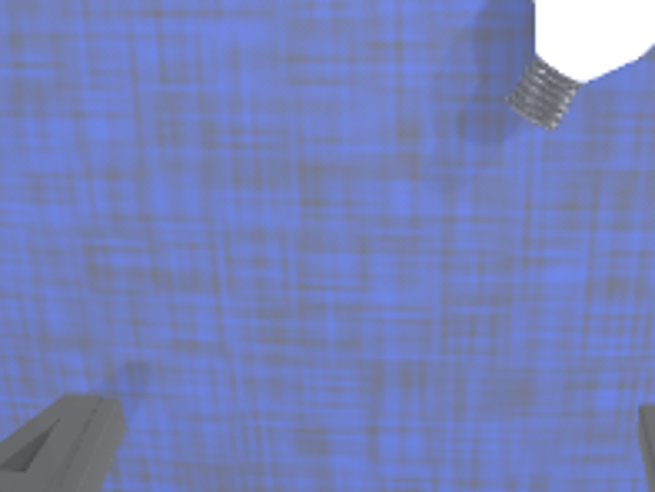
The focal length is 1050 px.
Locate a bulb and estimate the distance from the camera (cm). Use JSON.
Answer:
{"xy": [590, 21], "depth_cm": 21.6}

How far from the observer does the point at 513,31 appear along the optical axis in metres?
0.250

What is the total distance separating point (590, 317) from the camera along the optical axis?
284 millimetres

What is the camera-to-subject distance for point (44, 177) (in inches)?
11.21

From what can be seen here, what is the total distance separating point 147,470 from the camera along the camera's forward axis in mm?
328
